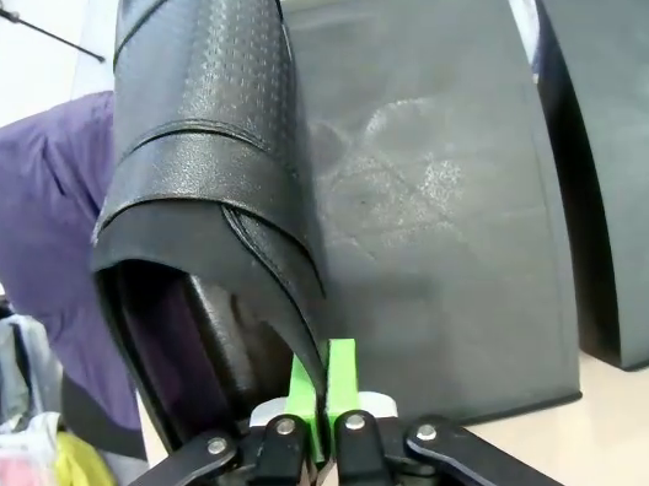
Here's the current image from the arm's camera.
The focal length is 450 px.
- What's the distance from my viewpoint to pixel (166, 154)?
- Approx. 0.123 m
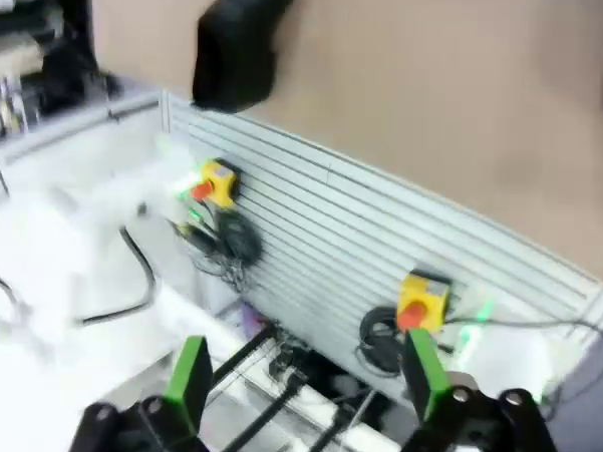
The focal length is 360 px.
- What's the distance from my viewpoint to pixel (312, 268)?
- Approx. 0.777 m
